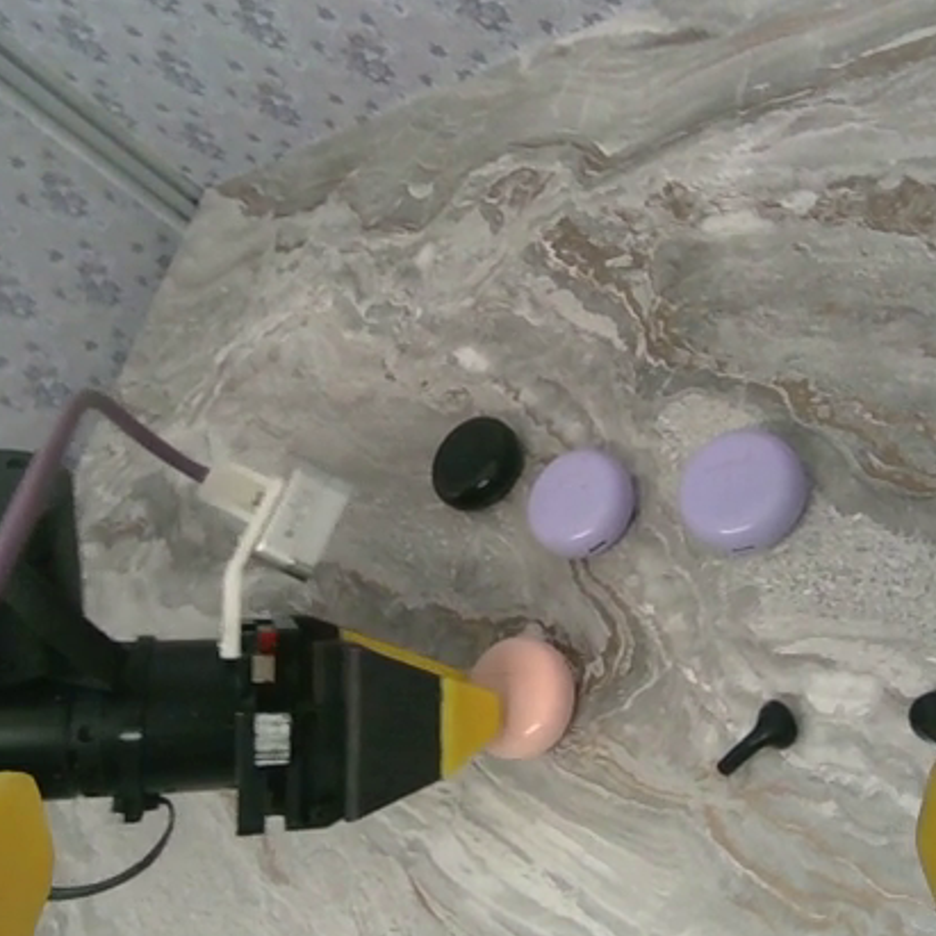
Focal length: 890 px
1. Distance of the pink disc from the gripper fingertips? Tell me briefly.
About 0.268 m.
